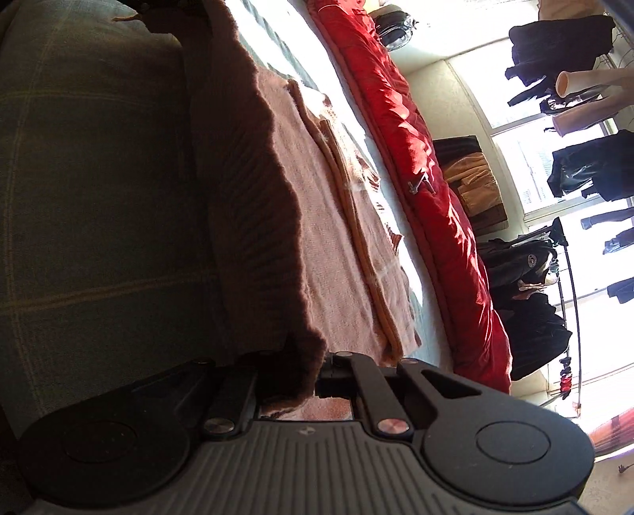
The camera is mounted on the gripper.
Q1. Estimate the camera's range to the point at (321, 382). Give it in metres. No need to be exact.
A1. Estimated at 0.10 m.

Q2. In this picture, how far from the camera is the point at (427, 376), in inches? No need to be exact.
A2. About 3 in.

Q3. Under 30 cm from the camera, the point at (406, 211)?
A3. No

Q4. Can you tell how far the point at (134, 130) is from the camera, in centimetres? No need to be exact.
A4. I'd say 18 cm.

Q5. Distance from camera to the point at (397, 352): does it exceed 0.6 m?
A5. No

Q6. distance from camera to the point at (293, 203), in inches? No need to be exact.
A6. Roughly 4 in from the viewpoint.

